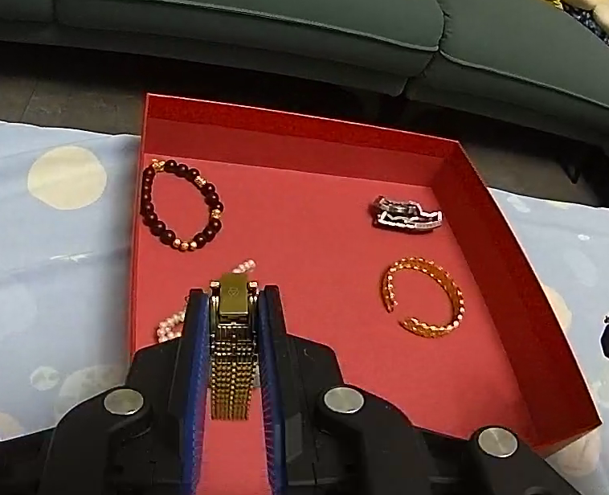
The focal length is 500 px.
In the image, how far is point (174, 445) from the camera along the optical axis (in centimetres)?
7.0

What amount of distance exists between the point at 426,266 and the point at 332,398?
0.870ft

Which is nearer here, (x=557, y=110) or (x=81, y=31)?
(x=81, y=31)

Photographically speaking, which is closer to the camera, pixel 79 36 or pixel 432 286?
pixel 432 286

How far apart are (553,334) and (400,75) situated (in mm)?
767

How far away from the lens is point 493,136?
135.0 cm

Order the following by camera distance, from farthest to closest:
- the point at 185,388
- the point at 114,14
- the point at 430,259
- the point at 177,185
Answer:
1. the point at 114,14
2. the point at 430,259
3. the point at 177,185
4. the point at 185,388

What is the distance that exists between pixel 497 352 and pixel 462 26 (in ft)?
2.498

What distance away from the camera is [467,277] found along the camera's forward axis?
0.345 metres

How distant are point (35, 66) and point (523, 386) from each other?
1.090 meters

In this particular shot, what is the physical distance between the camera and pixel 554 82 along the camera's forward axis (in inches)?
37.46

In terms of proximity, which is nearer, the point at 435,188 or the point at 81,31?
the point at 435,188

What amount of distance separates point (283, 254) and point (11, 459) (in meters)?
0.245

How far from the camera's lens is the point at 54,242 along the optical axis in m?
0.252

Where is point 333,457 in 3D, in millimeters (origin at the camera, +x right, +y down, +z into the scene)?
(5, 33, 73)

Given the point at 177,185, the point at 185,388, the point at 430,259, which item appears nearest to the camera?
the point at 185,388

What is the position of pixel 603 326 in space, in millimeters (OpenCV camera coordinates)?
(253, 73, 362)

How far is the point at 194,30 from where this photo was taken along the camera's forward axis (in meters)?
0.740

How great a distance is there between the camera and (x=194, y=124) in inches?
12.21

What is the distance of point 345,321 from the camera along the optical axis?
287mm

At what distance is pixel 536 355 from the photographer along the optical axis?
0.283 meters

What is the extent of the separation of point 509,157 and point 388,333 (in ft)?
3.871

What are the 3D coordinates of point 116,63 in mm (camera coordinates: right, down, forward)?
(-428, -417, 1026)
